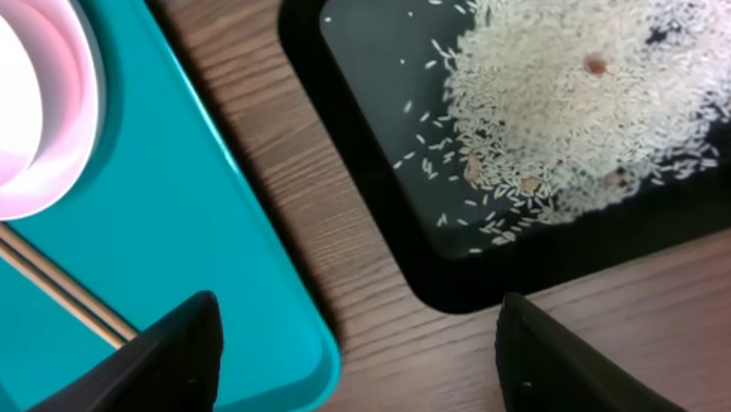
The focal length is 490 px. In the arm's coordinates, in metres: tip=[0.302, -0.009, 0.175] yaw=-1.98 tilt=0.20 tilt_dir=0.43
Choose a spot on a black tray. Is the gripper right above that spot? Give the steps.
Black tray: at (376, 54)
Going straight down, the gripper lands at: (409, 110)
Offset right in the picture: about -0.019 m
Offset up in the picture: about 0.030 m
Picture right, in the arm's axes = (cos(yaw), sin(yaw)) = (cos(-1.98), sin(-1.98)) = (-0.398, -0.917)
Picture up, in the arm's axes = (-sin(yaw), cos(yaw)) = (0.917, -0.398)
Move = offset right * picture right + offset up * picture up = -0.019 * (-0.398, -0.917) + 0.030 * (0.917, -0.398) = (0.035, 0.005) m
Target = tip + move = (0.302, -0.009) + (0.035, 0.005) = (0.337, -0.004) m
Distance to move = sqrt(0.035^2 + 0.005^2) = 0.035 m
Lined up (within 0.02 m)? 0.035 >= 0.02, so no
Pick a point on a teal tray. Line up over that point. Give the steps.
Teal tray: at (182, 219)
Going straight down, the gripper lands at: (409, 110)
Offset right in the picture: about -0.144 m
Offset up in the picture: about -0.079 m
Picture right, in the arm's axes = (cos(yaw), sin(yaw)) = (cos(-1.98), sin(-1.98)) = (-0.398, -0.917)
Picture up, in the arm's axes = (-sin(yaw), cos(yaw)) = (0.917, -0.398)
Move = offset right * picture right + offset up * picture up = -0.144 * (-0.398, -0.917) + (-0.079) * (0.917, -0.398) = (-0.015, 0.163) m
Target = tip + move = (0.302, -0.009) + (-0.015, 0.163) = (0.287, 0.154) m
Distance to move = sqrt((-0.015)^2 + 0.163^2) = 0.164 m
Lined up before the move (within 0.02 m)? 0.164 >= 0.02, so no
